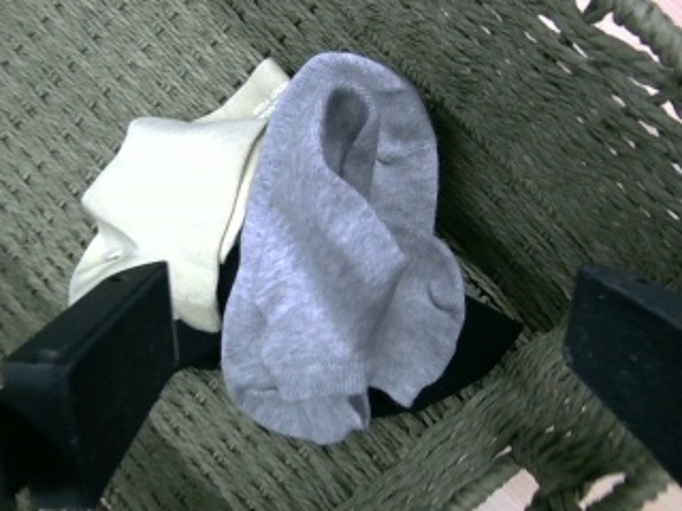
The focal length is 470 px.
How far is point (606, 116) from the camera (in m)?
0.128
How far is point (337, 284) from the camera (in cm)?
17.6
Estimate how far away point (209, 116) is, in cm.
22.2
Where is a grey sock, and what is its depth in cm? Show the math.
Pixel: (344, 316)
Edges: (317, 442), (395, 75)
Size in pixels = sqrt((395 - 317)**2 + (442 - 75)**2) = 375 px
Physical size ~ 14.8 cm
Distance = focal length * physical size / size in pixels = 470 * 14.8 / 375 = 18.5 cm
